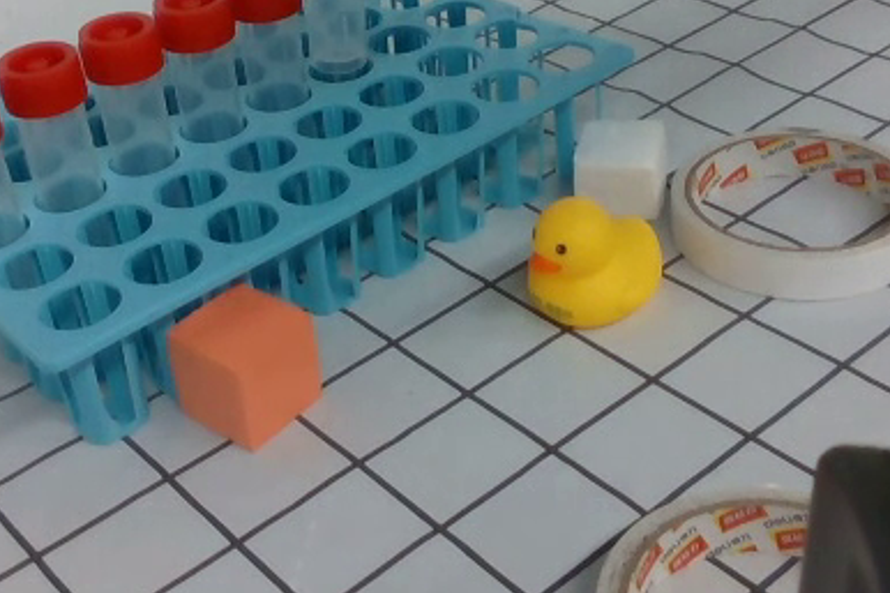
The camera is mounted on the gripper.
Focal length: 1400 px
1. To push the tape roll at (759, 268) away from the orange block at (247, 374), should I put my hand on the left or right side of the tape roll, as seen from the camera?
left
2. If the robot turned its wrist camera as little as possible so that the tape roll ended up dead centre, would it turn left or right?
right
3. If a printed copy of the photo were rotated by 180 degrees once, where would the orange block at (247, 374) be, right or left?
right
